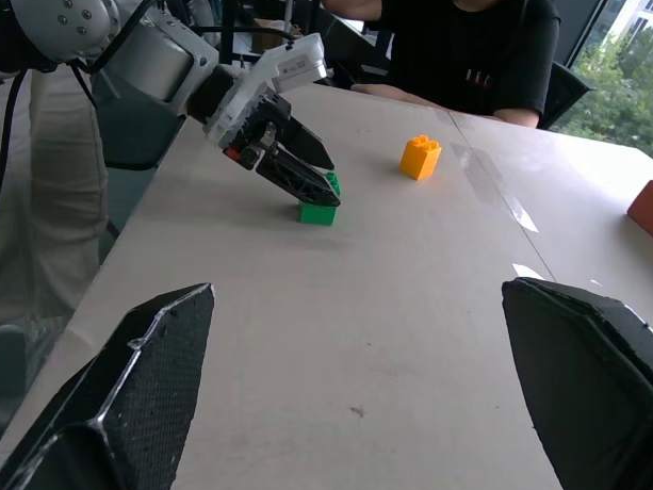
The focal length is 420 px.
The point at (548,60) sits 864 millimetres from the camera.
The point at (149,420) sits 67 millimetres from the camera.
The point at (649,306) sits 400 millimetres from the camera.
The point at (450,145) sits 605 millimetres from the camera.
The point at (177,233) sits 330 millimetres from the camera.
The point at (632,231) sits 513 millimetres from the camera.
